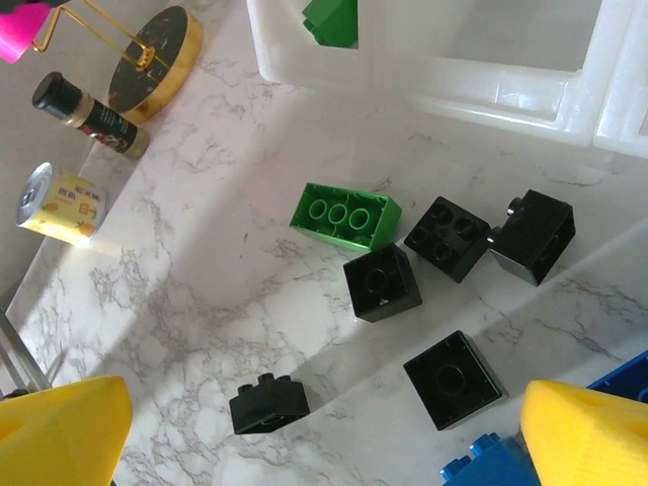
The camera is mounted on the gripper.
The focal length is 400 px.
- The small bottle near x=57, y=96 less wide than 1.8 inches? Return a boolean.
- True
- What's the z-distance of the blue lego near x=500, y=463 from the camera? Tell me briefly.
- The depth is 5.8 inches.
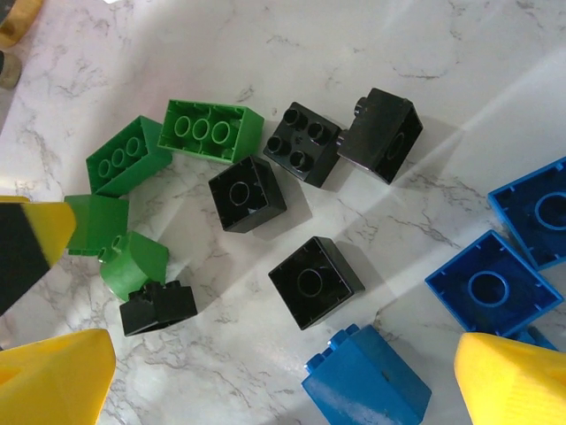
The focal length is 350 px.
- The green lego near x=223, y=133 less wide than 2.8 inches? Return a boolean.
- True
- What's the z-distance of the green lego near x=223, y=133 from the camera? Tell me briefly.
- The depth is 8.0 inches.
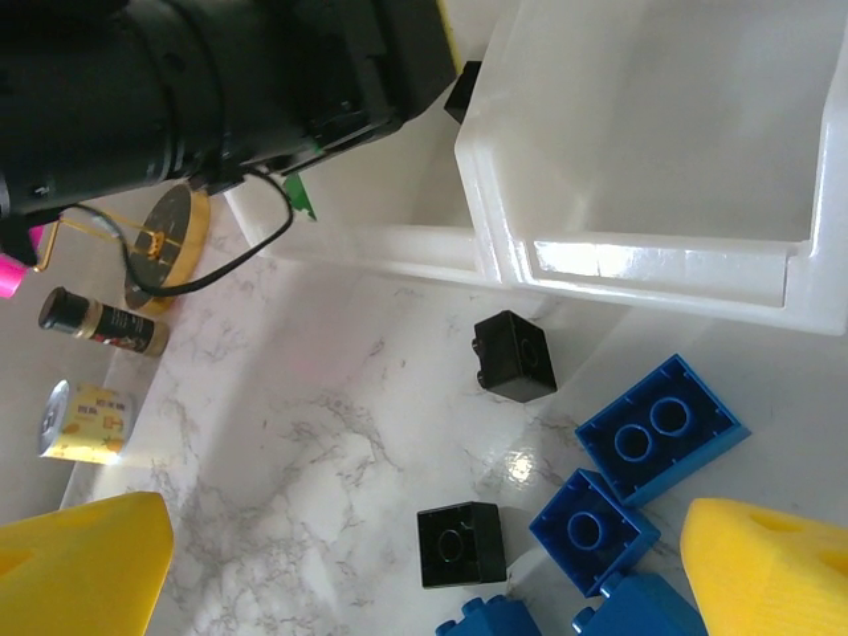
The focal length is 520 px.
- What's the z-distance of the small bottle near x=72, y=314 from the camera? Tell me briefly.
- The depth is 18.6 inches.
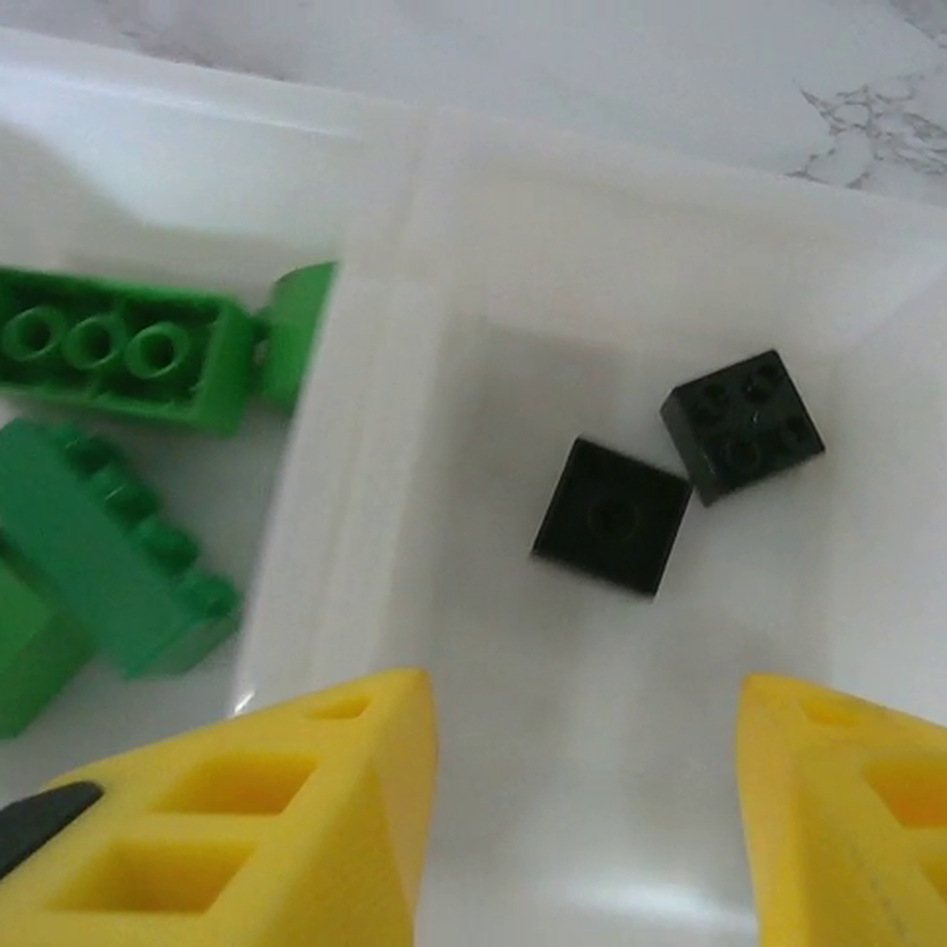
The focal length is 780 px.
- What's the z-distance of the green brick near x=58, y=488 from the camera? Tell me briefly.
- The depth is 6.8 inches.
